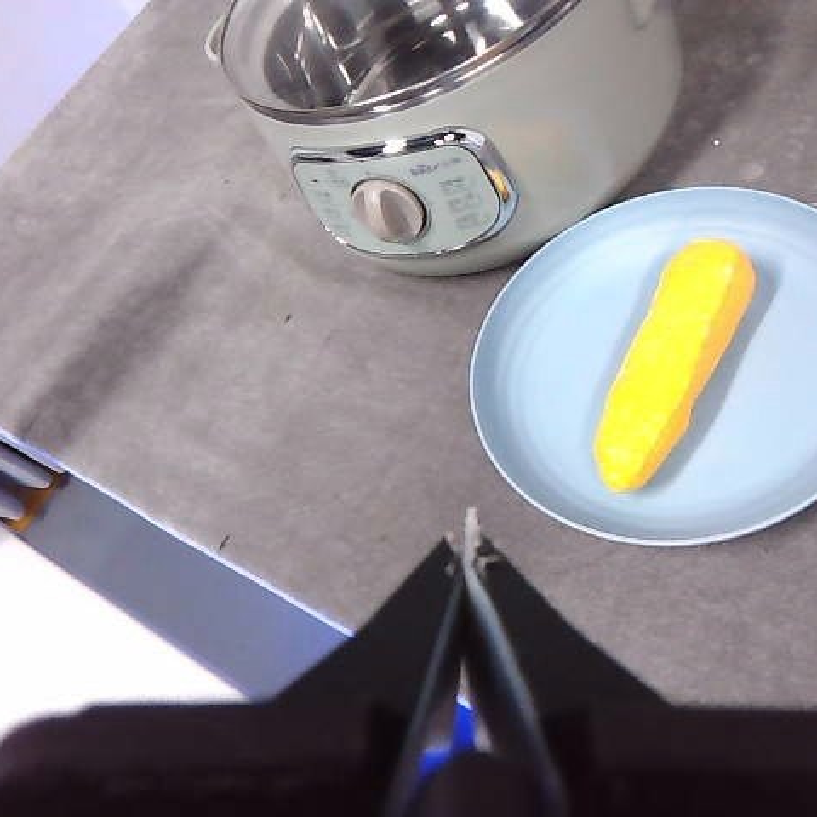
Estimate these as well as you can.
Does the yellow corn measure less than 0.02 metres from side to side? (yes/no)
no
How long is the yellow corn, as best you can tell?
0.129 metres
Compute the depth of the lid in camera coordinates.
0.485 metres
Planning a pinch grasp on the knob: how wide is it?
0.041 metres
